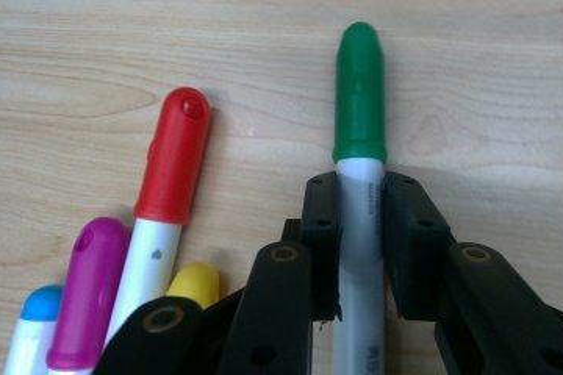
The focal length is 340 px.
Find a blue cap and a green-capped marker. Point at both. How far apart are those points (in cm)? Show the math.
Blue cap: pixel (43, 302), depth: about 11.2 cm
Green-capped marker: pixel (360, 63), depth: about 9.5 cm
Offset across the image: about 12.7 cm
Depth offset = 11.2 - 9.5 = 1.7 cm
Straight-line distance = sqrt(offset across the image^2 + depth offset^2) = sqrt(12.7^2 + 1.7^2) = 12.8 cm
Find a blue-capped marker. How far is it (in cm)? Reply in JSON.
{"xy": [35, 325], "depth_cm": 11.0}
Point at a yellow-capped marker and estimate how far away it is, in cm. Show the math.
Location: (194, 285)
Edges: (177, 275), (218, 290)
Size in pixels = sqrt((218 - 177)^2 + (290 - 275)^2) = 44 px
True size: about 1.3 cm
Distance from the camera = focal length * true size / size in pixels = 340 * 1.3 / 44 = 10.0 cm
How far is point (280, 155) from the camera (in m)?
0.122
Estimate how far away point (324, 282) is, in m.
0.077
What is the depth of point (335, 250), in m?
0.074
